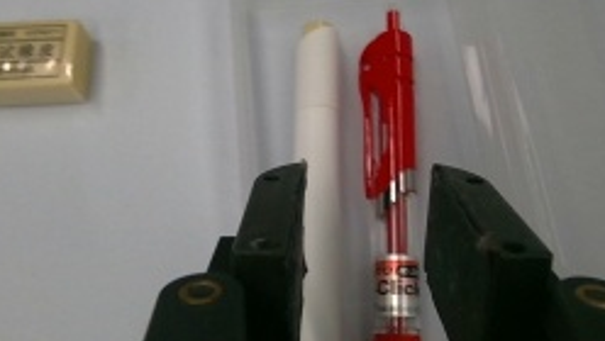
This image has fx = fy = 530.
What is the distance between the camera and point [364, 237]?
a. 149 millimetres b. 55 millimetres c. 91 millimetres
a
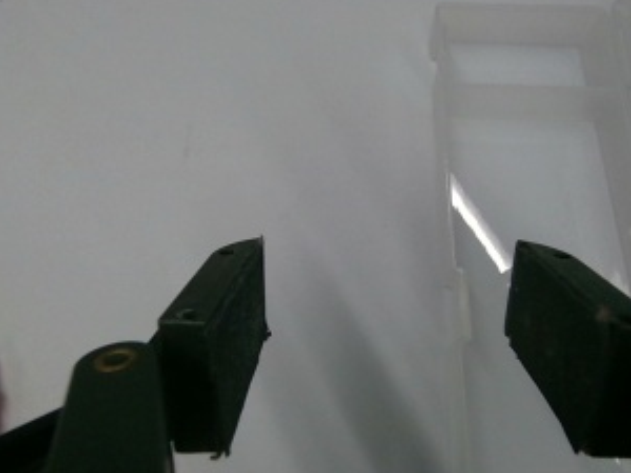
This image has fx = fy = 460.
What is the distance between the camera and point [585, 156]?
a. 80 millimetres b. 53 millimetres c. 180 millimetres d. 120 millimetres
c
